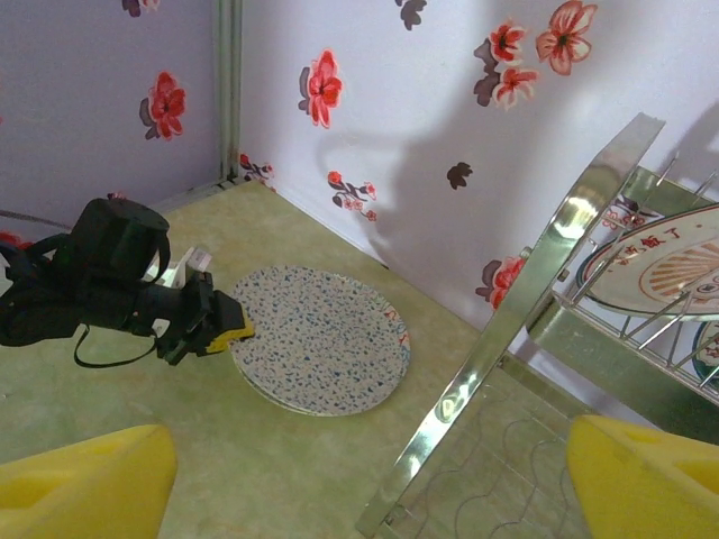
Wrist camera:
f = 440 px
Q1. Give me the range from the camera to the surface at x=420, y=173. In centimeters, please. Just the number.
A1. 64.8

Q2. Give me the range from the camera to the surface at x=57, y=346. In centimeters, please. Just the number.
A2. 53.7

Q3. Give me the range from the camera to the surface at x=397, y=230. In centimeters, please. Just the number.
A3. 72.1

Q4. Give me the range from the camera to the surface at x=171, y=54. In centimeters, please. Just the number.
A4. 69.9

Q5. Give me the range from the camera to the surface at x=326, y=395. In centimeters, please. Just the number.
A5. 54.6

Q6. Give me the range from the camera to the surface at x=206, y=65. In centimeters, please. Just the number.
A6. 75.6

